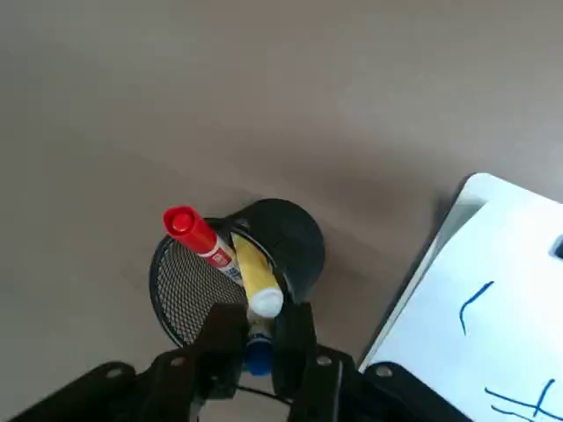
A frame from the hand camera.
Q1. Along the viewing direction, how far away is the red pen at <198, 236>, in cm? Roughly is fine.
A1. 16 cm.

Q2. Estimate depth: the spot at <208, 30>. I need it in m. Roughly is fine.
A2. 0.26 m.

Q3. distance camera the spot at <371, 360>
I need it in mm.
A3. 267 mm.

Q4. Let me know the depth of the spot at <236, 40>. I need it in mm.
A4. 255 mm.

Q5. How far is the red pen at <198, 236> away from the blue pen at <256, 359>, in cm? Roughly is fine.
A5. 6 cm.

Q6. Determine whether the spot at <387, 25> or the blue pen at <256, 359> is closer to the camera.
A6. The blue pen at <256, 359>.

